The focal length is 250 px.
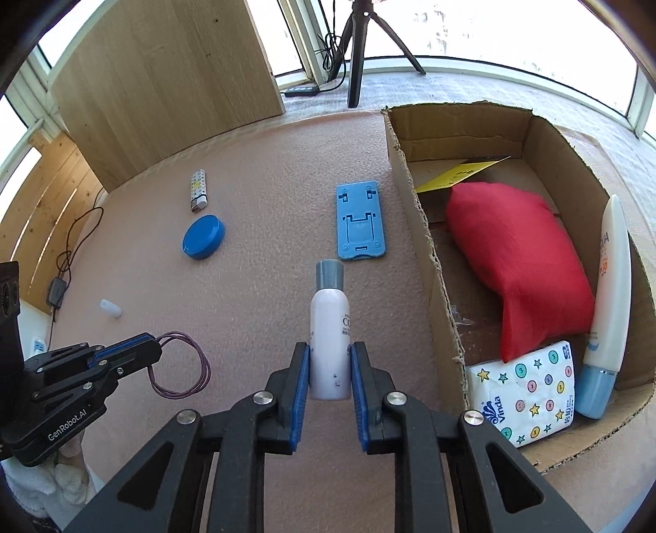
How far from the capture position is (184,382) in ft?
0.601

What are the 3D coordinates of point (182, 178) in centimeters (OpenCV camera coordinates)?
(-23.2, -16.8, 32.7)

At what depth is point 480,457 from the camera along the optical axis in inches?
1.87

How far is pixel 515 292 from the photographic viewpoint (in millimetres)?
100

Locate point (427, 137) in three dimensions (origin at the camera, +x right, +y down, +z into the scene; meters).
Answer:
(0.089, -0.134, 0.189)

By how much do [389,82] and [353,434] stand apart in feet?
1.585

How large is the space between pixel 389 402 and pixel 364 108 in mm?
358

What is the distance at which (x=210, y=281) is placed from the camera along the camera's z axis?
21.9cm

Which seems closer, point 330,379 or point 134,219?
point 330,379

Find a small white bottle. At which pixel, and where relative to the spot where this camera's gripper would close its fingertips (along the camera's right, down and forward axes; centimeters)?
[330, 332], offset (0.0, -1.4, -1.3)

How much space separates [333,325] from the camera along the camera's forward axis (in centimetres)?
11.7

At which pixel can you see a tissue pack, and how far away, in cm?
[529,394], 9.3 cm

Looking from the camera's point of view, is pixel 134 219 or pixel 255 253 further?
pixel 134 219

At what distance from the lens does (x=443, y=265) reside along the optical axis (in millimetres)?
169

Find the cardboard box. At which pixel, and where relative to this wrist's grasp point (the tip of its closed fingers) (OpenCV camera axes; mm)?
(414,197), offset (45, -83, -4)

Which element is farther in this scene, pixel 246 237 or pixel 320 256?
pixel 246 237

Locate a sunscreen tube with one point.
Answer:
(607,312)

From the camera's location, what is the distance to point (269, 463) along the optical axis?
0.143 metres

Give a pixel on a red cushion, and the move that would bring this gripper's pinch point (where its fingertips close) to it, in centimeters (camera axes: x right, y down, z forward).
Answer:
(517, 263), offset (9.5, -4.8, -2.6)

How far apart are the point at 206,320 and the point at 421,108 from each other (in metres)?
0.260

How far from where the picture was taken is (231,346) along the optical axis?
0.187 metres

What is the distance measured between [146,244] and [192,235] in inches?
4.67
